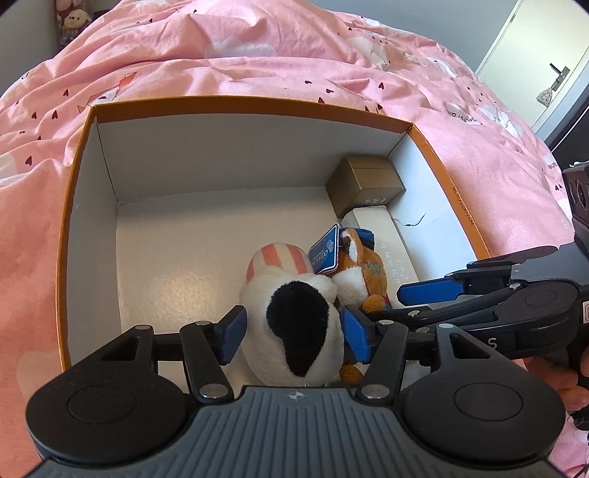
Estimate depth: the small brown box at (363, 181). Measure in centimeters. Around 26.2 centimeters.
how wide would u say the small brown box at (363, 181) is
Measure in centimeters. Best guess: 5.5 centimeters.
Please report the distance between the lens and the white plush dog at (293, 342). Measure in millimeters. I'd estimate 123 millimeters.
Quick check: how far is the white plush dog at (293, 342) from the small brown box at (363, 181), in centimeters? Approximately 18.9 centimeters.
